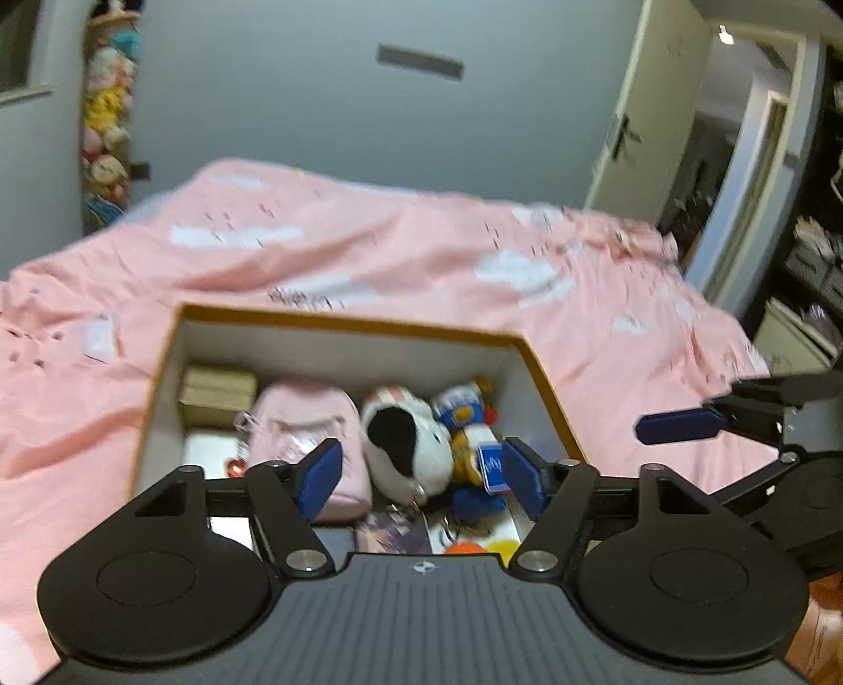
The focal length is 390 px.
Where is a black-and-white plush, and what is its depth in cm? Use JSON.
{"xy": [405, 437], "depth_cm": 27.6}
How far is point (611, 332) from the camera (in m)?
0.604
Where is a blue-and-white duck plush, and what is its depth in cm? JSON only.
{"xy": [463, 411], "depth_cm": 32.9}
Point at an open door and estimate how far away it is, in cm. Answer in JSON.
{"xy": [653, 105], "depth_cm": 154.0}
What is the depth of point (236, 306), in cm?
26.5
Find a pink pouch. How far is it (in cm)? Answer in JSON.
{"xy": [305, 421], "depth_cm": 28.1}
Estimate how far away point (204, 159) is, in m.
1.504
